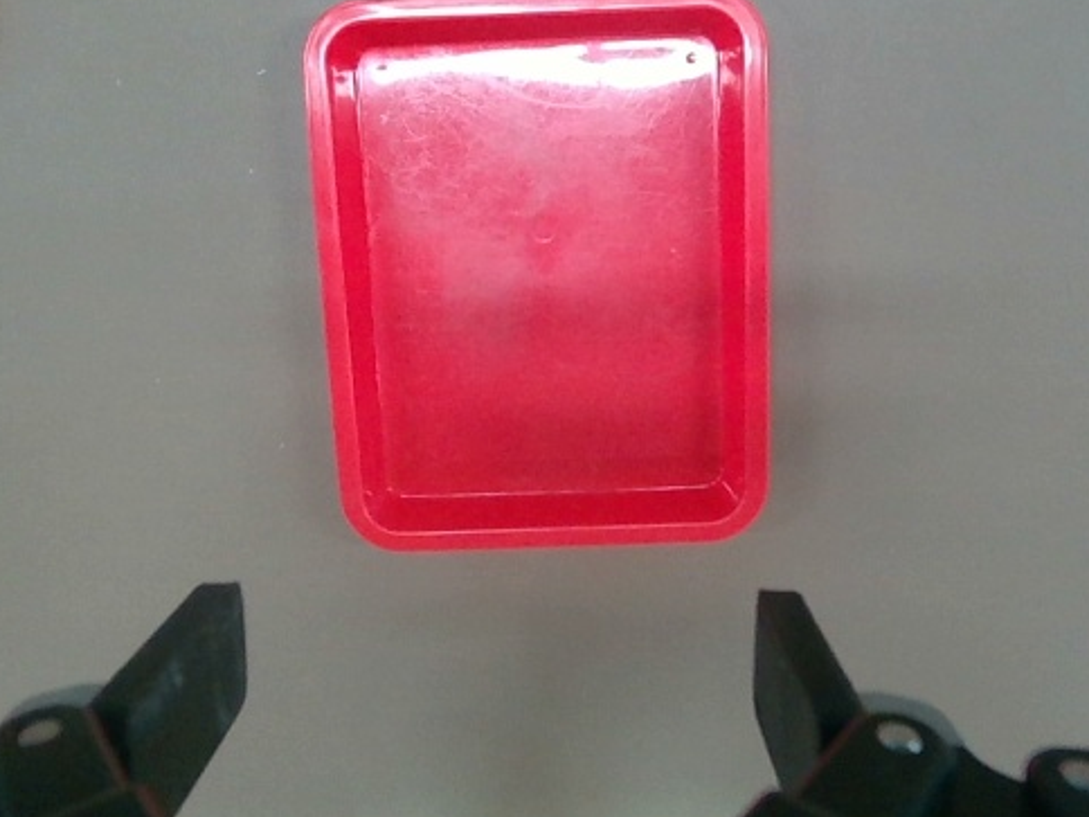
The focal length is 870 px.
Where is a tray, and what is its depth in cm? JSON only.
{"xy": [543, 266], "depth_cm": 54.1}
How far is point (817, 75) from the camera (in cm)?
52.1
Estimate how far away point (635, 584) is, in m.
0.576
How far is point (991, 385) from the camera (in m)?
0.551
